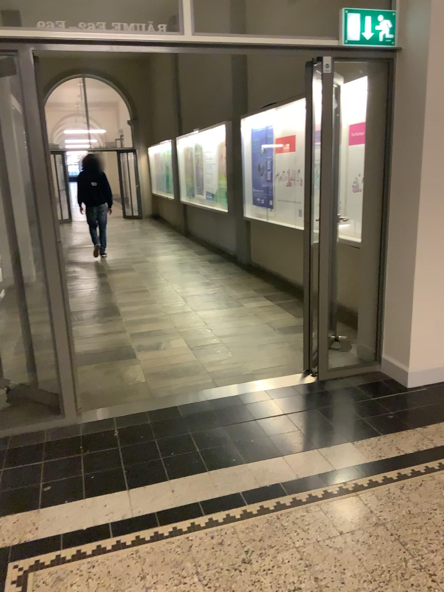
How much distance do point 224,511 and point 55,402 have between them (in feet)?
5.07

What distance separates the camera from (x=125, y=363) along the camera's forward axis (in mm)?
3904

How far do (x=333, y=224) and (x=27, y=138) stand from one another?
189cm

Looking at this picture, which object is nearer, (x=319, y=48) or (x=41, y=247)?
(x=41, y=247)

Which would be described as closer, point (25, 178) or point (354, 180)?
point (25, 178)

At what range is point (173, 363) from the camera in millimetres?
3875

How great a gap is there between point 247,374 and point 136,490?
1.44m

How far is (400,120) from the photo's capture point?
3084 mm

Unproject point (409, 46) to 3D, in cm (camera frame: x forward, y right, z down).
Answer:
(293, 112, -145)

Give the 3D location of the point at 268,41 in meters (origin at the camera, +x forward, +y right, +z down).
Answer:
(2.86, 0.27, -1.44)

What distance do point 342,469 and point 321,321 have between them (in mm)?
1163

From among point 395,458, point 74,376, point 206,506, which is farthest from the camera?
point 74,376

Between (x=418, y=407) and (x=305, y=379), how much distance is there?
78 cm

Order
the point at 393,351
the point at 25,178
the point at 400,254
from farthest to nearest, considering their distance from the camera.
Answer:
the point at 393,351
the point at 400,254
the point at 25,178

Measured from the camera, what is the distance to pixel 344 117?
11.7 feet

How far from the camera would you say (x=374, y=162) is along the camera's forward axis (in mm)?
3398

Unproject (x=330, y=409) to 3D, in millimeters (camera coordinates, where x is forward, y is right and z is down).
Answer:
(3041, 679, 742)

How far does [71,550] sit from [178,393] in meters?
1.45

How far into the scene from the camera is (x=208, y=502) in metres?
2.24

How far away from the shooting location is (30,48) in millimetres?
2539

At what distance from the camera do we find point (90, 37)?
101 inches

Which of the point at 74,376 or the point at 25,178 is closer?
the point at 25,178

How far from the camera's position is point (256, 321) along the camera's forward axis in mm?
4820
